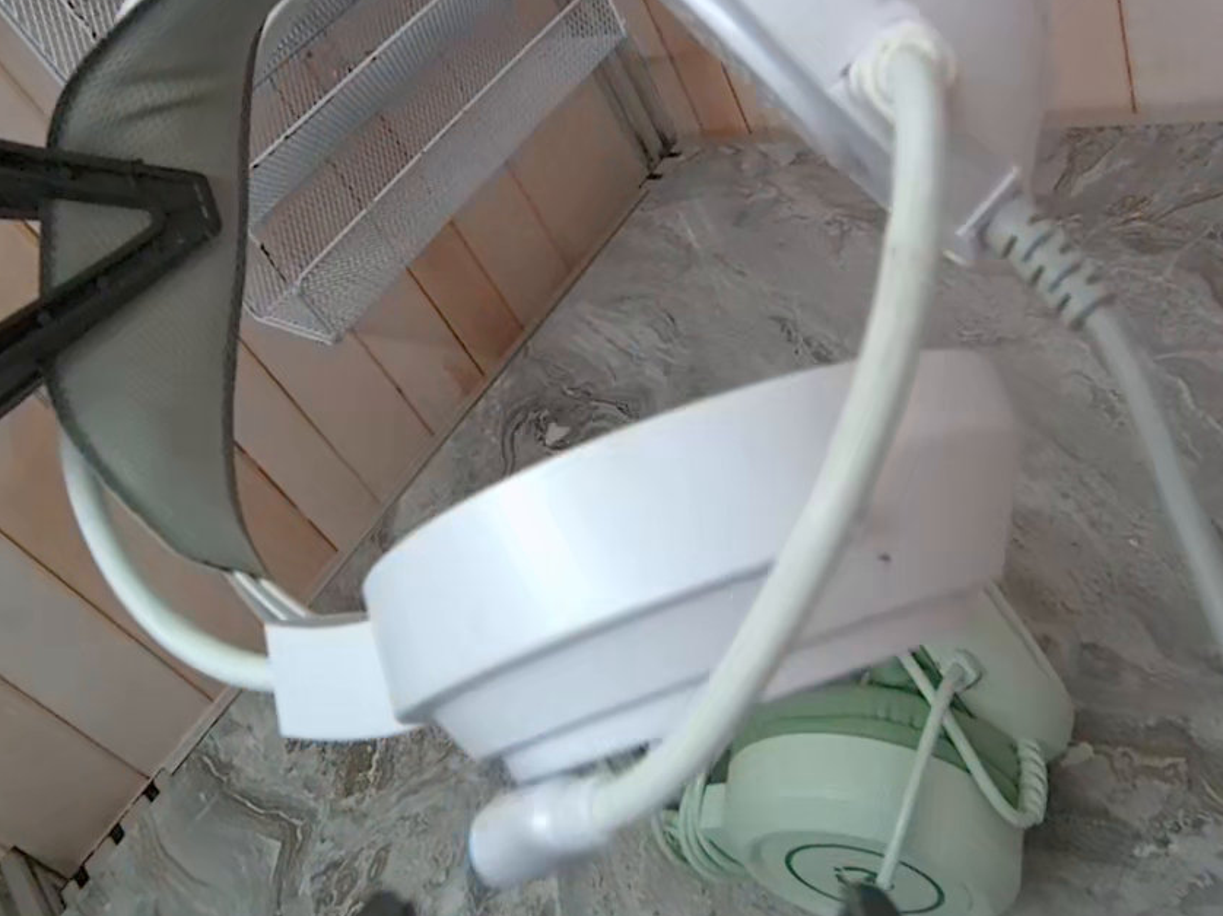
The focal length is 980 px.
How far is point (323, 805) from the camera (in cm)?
54.8
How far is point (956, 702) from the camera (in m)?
0.321
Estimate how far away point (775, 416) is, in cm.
12.5
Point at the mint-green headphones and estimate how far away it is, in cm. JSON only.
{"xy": [877, 827], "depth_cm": 29.7}
